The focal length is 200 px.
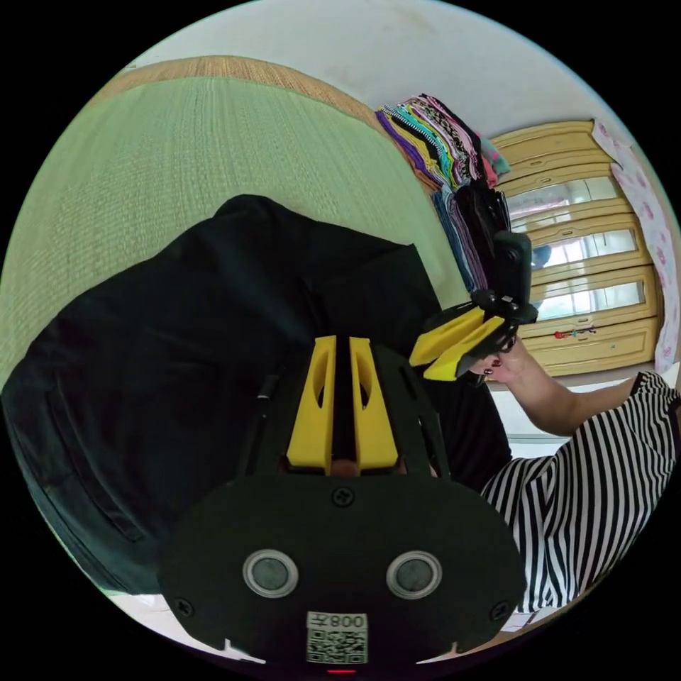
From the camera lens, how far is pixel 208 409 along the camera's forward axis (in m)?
0.151

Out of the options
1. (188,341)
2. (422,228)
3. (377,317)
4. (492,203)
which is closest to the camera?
(188,341)

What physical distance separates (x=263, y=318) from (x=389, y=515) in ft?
0.636

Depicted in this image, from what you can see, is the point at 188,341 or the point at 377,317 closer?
the point at 188,341

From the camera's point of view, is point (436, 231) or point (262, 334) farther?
point (436, 231)

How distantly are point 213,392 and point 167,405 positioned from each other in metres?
0.044

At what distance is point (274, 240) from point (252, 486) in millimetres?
229

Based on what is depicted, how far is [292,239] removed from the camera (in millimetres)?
220

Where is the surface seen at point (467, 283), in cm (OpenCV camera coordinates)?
(56.5, -28.7, 76.5)

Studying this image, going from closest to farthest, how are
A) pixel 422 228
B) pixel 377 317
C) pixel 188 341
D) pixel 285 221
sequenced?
1. pixel 188 341
2. pixel 285 221
3. pixel 377 317
4. pixel 422 228

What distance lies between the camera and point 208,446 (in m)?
0.144

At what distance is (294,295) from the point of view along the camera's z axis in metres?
0.215

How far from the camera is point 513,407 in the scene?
1.576 meters

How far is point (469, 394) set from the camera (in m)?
0.407

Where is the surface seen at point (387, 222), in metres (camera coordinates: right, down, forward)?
(0.103, -0.280, 0.389)

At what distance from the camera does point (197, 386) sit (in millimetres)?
148

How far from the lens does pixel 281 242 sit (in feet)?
0.684

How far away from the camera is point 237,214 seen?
0.166 m

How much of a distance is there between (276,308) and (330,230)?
0.513 feet

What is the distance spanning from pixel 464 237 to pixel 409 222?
16.33 inches

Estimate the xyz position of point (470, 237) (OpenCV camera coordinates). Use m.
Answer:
(0.550, -0.466, 0.670)

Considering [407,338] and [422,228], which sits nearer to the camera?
[407,338]

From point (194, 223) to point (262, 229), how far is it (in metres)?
0.080
